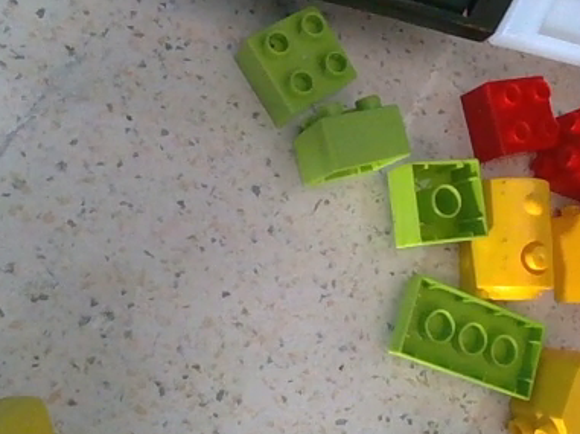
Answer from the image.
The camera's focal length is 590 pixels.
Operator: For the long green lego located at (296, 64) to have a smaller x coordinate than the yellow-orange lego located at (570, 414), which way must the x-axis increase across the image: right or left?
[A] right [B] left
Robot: [A]
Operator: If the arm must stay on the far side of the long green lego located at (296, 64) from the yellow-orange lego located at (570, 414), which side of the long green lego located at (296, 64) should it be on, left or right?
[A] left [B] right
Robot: [A]
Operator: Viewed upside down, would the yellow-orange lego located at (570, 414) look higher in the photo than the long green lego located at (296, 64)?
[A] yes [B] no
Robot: [A]
